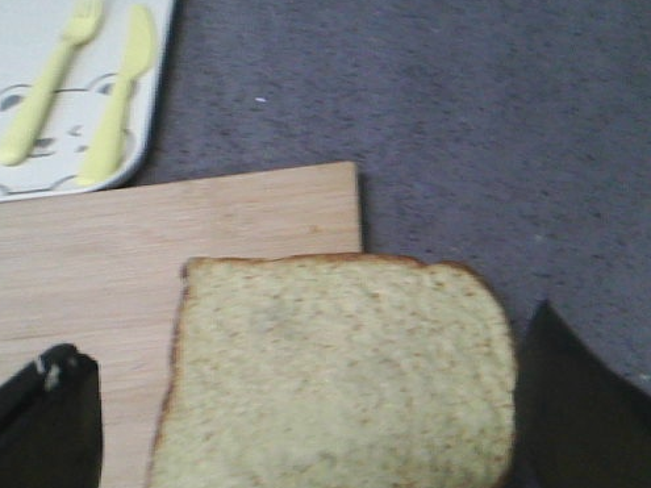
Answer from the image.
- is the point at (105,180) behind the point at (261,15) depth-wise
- Nope.
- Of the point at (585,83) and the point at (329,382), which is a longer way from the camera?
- The point at (585,83), I'd say.
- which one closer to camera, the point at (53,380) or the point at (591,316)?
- I'd say the point at (53,380).
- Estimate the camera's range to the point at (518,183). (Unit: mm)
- I'd say 345 millimeters.
